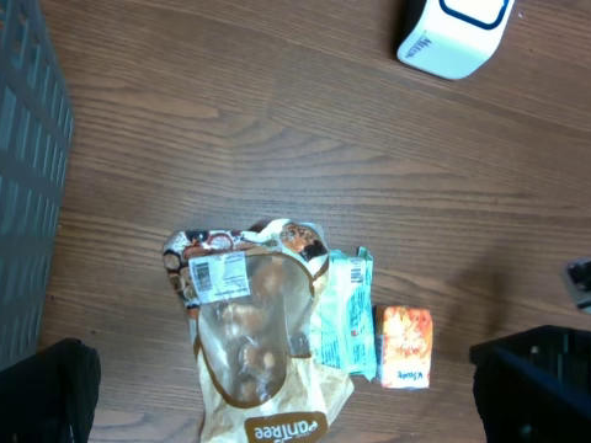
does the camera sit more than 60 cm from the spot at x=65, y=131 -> No.
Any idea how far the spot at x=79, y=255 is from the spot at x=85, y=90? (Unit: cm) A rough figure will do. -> Roughly 15 cm.
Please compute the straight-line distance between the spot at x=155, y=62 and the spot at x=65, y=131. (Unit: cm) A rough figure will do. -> Roughly 11 cm.
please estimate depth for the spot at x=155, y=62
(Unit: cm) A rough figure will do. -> Roughly 37 cm.
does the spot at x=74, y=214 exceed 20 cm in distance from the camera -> Yes.
